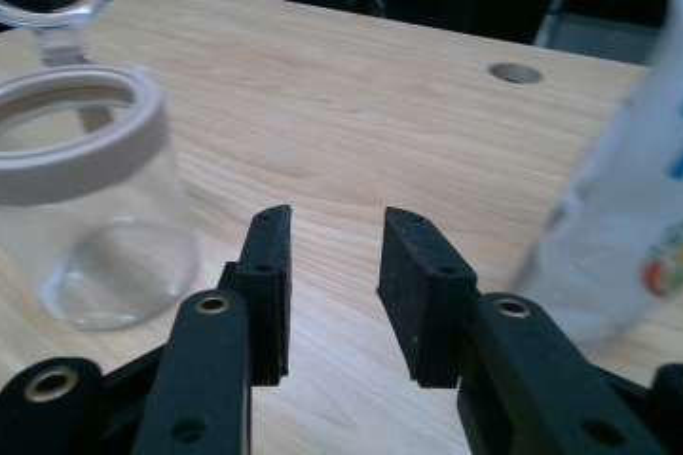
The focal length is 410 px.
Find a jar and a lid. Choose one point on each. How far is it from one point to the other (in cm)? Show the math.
Jar: pixel (120, 262), depth ~ 16.6 cm
Lid: pixel (48, 175), depth ~ 12.9 cm
Gap across the image ~ 3.1 cm
Depth gap = 16.6 - 12.9 = 3.7 cm
Straight-line distance = sqrt(gap across the image**2 + depth gap**2) = sqrt(3.1**2 + 3.7**2) = 4.8 cm
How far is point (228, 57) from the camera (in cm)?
42.7
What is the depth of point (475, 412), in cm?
6.6
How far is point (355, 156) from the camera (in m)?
0.292
